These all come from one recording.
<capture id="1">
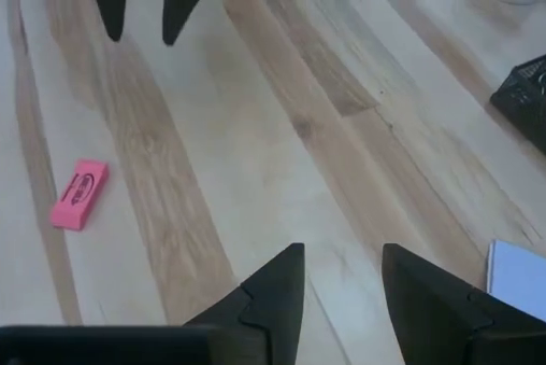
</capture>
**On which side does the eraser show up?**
left

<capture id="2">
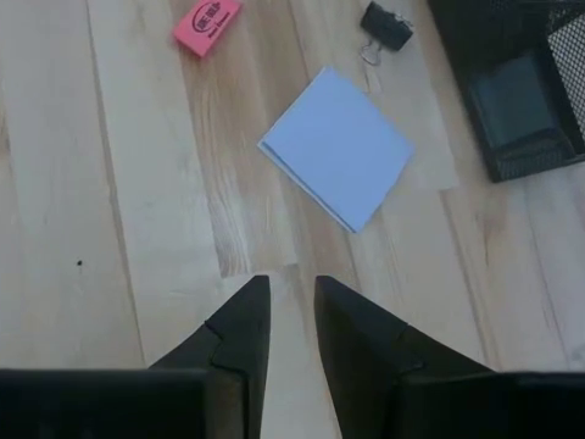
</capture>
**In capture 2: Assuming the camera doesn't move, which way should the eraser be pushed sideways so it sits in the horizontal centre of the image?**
right

